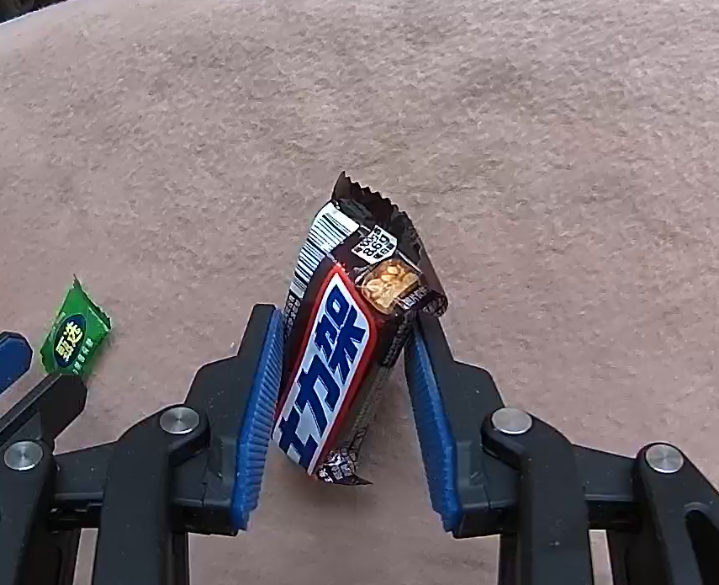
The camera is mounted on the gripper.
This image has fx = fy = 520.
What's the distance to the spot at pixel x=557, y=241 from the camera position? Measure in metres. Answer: About 0.130 m.
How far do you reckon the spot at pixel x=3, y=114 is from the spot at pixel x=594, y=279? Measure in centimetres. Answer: Approximately 23.5 cm.
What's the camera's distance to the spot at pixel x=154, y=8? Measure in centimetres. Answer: About 15.6 cm from the camera.
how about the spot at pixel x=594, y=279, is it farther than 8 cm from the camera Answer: yes
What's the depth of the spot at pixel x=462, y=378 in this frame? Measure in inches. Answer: Approximately 3.7 in.
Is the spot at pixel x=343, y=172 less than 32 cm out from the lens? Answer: yes
